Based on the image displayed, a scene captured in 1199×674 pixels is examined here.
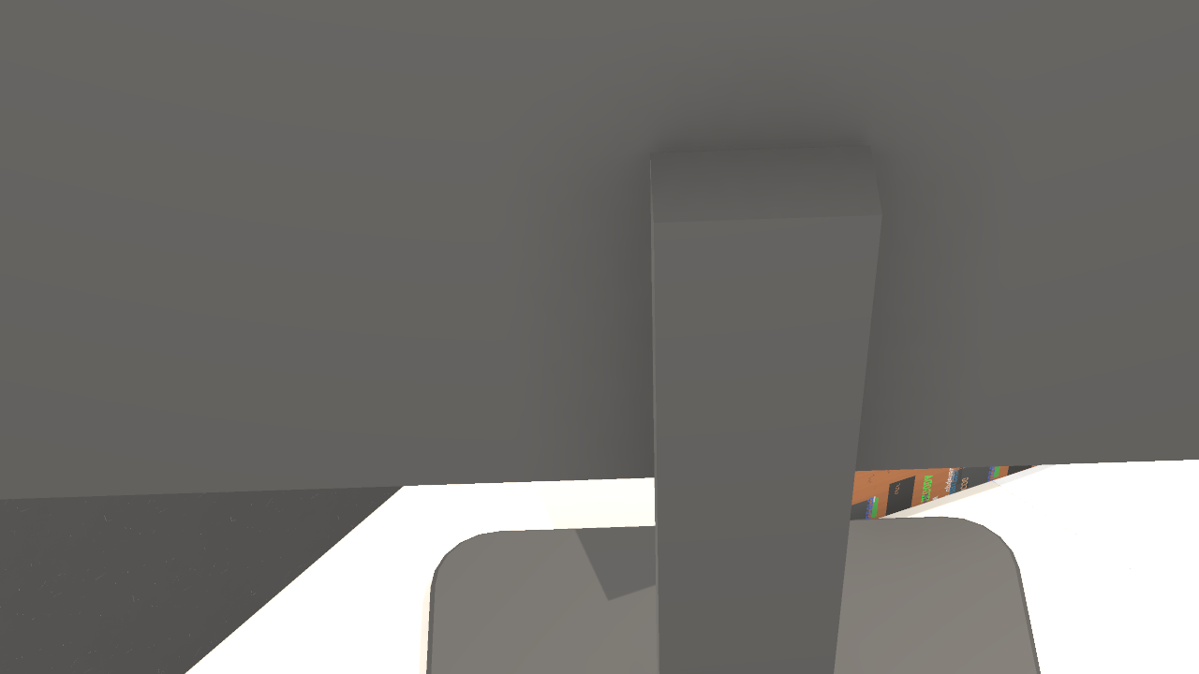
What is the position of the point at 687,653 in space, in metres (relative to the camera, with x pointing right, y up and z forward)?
(0.027, -0.098, 0.610)

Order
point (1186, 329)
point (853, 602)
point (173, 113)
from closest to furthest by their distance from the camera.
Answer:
point (173, 113)
point (1186, 329)
point (853, 602)

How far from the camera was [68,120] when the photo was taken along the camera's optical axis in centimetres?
48.1

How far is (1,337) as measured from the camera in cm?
53.8

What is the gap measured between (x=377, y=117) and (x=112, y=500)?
0.586 meters

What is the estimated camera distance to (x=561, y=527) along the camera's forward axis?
763 mm

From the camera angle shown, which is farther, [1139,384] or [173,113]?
[1139,384]

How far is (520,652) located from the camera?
71.2cm

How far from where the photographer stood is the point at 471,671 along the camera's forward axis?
2.321ft

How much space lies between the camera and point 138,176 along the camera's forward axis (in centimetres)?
49.5

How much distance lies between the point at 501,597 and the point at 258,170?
27.7cm

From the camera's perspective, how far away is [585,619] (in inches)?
28.40

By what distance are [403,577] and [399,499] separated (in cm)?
3.8

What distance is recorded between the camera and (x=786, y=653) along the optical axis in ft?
2.006

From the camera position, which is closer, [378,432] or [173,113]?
[173,113]

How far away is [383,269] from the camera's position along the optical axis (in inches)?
20.52

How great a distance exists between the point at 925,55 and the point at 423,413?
18.2 cm

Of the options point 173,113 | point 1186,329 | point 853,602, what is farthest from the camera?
point 853,602

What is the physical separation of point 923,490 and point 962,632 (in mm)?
66

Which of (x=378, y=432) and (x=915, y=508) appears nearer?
(x=378, y=432)

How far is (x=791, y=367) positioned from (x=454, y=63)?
12.0 cm

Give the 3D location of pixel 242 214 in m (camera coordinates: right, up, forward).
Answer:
(-0.092, 0.031, 0.506)

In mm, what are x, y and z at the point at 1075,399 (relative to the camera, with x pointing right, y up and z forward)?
(137, -18, 565)
